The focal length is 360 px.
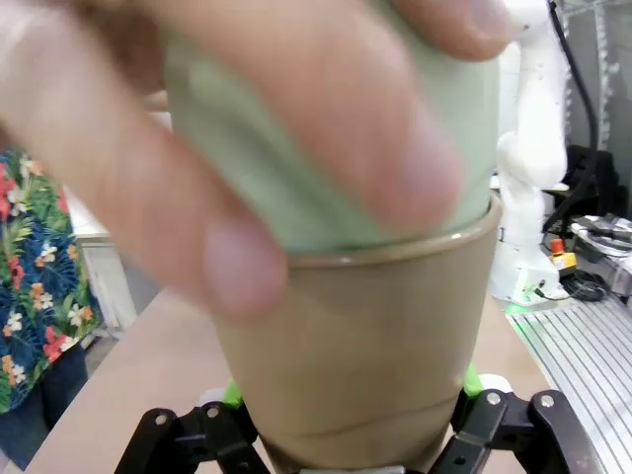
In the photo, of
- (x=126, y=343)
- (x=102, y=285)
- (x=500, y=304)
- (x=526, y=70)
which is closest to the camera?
(x=126, y=343)

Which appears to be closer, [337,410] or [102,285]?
[337,410]

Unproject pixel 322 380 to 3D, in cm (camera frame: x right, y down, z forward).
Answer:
(0.1, 3.1, 7.7)

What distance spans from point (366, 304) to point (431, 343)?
0.019 meters

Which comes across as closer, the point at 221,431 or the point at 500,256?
the point at 221,431

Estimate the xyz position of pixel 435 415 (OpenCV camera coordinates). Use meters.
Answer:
(0.034, 0.049, 0.090)

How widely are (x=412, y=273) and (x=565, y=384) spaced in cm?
67.4

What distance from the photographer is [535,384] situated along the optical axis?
0.363 meters

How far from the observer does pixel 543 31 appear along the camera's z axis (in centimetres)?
53.5

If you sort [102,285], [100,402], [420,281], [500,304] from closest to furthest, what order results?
[420,281]
[100,402]
[500,304]
[102,285]

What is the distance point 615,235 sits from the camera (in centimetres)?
86.0

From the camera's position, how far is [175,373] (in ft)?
1.401

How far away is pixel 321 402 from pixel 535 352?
0.718m

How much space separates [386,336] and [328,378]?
16 millimetres

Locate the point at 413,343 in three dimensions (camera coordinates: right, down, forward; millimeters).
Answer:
(21, 22, 75)

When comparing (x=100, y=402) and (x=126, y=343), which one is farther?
(x=126, y=343)

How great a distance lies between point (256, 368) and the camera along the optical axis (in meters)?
0.081

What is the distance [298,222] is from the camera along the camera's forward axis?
6.6 centimetres

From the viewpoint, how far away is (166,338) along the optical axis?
1.647 ft

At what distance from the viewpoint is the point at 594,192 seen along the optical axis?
7.330 feet

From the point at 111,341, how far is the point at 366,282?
2383 mm

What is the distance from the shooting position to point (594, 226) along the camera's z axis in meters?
0.934
